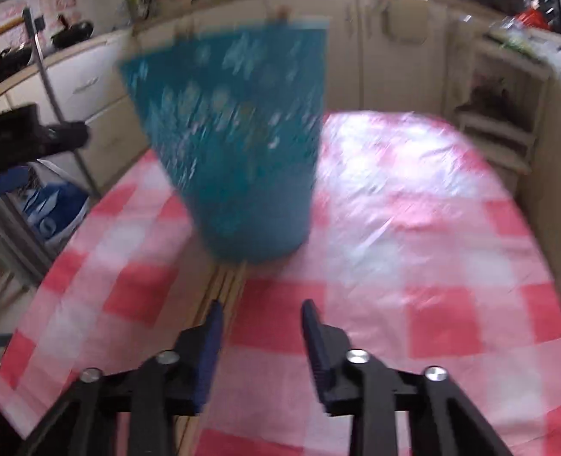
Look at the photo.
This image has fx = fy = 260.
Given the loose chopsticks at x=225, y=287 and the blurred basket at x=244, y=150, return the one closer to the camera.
blurred basket
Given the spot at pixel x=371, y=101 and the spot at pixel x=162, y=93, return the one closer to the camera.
spot at pixel x=162, y=93
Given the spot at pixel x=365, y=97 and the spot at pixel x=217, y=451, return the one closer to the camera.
spot at pixel x=217, y=451
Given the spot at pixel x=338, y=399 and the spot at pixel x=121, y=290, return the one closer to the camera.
spot at pixel x=338, y=399
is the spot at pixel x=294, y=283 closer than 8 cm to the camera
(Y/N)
N
